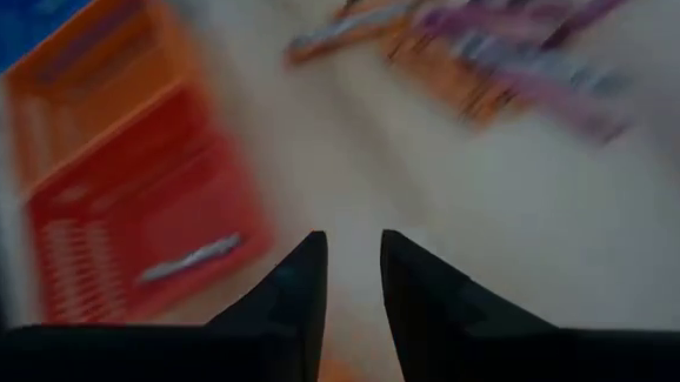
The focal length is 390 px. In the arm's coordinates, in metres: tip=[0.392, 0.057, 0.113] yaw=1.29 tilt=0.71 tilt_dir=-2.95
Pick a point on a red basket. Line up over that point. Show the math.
Red basket: pixel (153, 198)
Spot straight below the gripper: (412, 262)
Error right in the image ≈ -0.189 m
Error up in the image ≈ 0.050 m
Image right, in the arm's axes = (cos(yaw), sin(yaw)) = (cos(1.29), sin(1.29)) = (0.277, 0.961)
Image up, in the arm's axes = (-sin(yaw), cos(yaw)) = (-0.961, 0.277)
Move = error right * image right + error up * image up = -0.189 * (0.277, 0.961) + 0.050 * (-0.961, 0.277) = (-0.100, -0.168) m
New position = tip + move = (0.392, 0.057) + (-0.100, -0.168) = (0.292, -0.111) m
Distance to move = sqrt((-0.100)^2 + (-0.168)^2) = 0.196 m
Lined up before moving (within 0.02 m)? 0.196 >= 0.02, so no
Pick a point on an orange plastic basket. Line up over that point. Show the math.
Orange plastic basket: pixel (114, 59)
Spot straight below the gripper: (412, 262)
Error right in the image ≈ -0.234 m
Error up in the image ≈ 0.169 m
Image right, in the arm's axes = (cos(yaw), sin(yaw)) = (cos(1.29), sin(1.29)) = (0.277, 0.961)
Image up, in the arm's axes = (-sin(yaw), cos(yaw)) = (-0.961, 0.277)
Move = error right * image right + error up * image up = -0.234 * (0.277, 0.961) + 0.169 * (-0.961, 0.277) = (-0.227, -0.178) m
New position = tip + move = (0.392, 0.057) + (-0.227, -0.178) = (0.165, -0.121) m
Distance to move = sqrt((-0.227)^2 + (-0.178)^2) = 0.288 m
Lined up before moving (within 0.02 m)? 0.288 >= 0.02, so no
